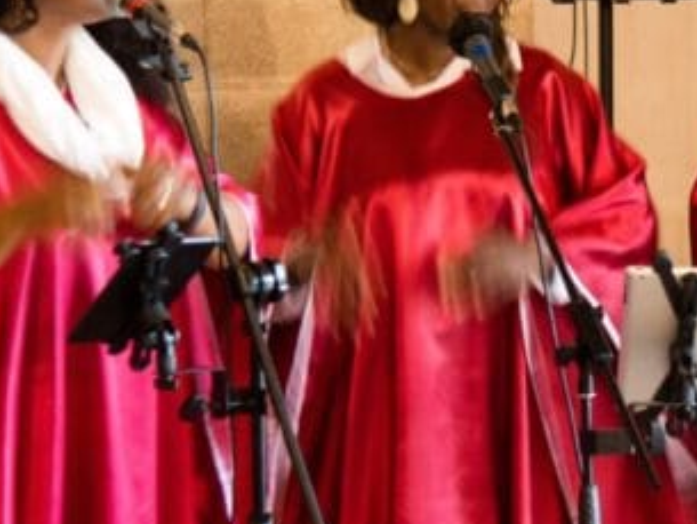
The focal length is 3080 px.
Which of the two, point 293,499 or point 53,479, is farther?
point 293,499

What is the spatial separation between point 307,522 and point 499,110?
1259 millimetres

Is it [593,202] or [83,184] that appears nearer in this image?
[83,184]

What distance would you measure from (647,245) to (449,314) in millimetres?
390

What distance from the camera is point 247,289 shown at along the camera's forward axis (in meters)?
3.98

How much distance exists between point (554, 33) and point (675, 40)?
31 cm

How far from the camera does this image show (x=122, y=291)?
3.86 m

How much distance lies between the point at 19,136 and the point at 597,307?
90cm

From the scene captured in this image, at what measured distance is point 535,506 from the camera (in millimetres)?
5185

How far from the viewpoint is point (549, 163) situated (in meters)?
5.18

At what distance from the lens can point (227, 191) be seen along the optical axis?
448 cm

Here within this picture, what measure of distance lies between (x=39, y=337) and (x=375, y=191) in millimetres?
989

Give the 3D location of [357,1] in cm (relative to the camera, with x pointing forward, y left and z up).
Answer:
(529, -2, 45)

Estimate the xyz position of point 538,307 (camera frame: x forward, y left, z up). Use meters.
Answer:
(5.15, -0.32, -0.08)

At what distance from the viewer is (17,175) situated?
13.9 ft

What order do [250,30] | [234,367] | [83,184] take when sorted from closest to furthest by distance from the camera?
1. [83,184]
2. [234,367]
3. [250,30]

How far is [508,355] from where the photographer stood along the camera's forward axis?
5.17 meters

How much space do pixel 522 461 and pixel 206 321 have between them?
83cm

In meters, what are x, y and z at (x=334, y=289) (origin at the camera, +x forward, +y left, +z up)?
(5.13, 0.02, -0.05)

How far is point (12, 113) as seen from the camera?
166 inches

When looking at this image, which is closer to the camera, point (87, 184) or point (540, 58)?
point (87, 184)

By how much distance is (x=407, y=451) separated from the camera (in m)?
5.10

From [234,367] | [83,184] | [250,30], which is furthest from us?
[250,30]
